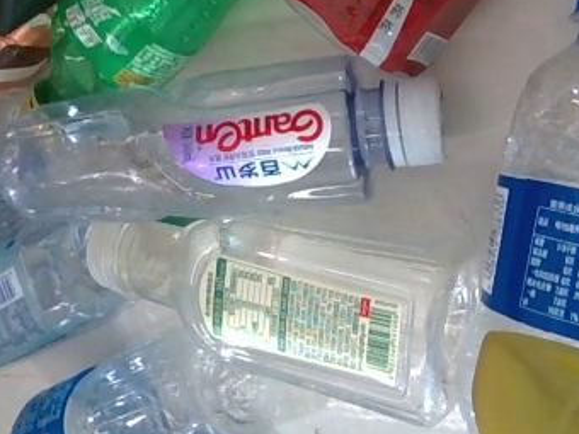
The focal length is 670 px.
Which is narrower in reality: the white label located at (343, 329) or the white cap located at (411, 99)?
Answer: the white cap
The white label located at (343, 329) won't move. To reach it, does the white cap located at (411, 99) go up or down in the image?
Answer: down
